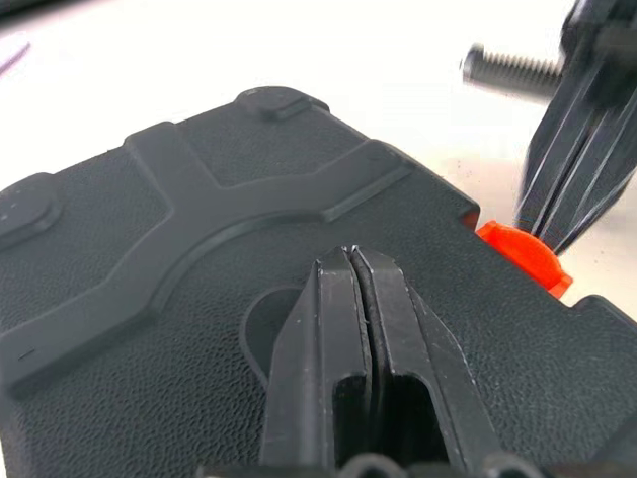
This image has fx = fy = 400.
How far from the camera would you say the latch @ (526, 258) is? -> 11.4 cm
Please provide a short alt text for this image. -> Black gripper fingers near a textured black case on a pale surface.
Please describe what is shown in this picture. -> Dark gripper fingers are seen above and beside a black, textured plastic case with raised ridges and an orange latch on its edge, resting on a pale surface.
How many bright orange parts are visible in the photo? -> One orange part.
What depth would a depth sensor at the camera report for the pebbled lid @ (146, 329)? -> 10.1 cm
